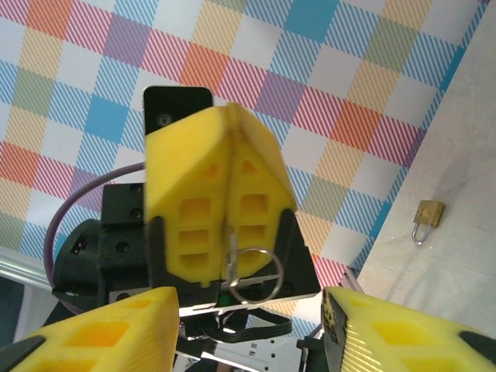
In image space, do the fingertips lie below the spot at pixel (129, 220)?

yes

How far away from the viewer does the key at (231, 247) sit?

4.1 inches

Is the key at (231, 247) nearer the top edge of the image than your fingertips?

yes

